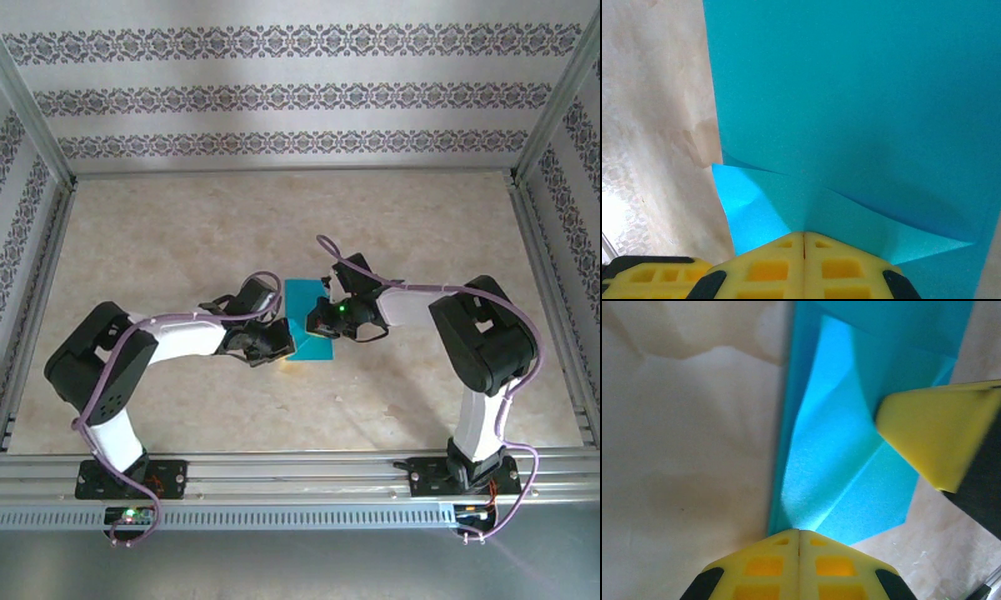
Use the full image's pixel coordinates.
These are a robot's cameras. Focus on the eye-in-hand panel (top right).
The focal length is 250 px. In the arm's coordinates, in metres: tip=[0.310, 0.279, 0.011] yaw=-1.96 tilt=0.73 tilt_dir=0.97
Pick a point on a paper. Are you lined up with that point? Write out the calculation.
Paper: at (851, 92)
Where the gripper would land if lowered vertically: (804, 243)
Offset right in the image ≈ 0.017 m
Offset up in the image ≈ 0.058 m
Image right, in the arm's axes = (cos(yaw), sin(yaw)) = (cos(-1.96), sin(-1.96)) = (-0.379, -0.925)
Image up, in the arm's axes = (-sin(yaw), cos(yaw)) = (0.925, -0.379)
Move = offset right × image right + offset up × image up = 0.017 × (-0.379, -0.925) + 0.058 × (0.925, -0.379) = (0.047, -0.038) m
New position = tip + move = (0.310, 0.279) + (0.047, -0.038) = (0.357, 0.241) m
Length of the move = √(0.047² + (-0.038)²) = 0.060 m
Lined up (within 0.02 m)? 0.060 ≥ 0.02, so no
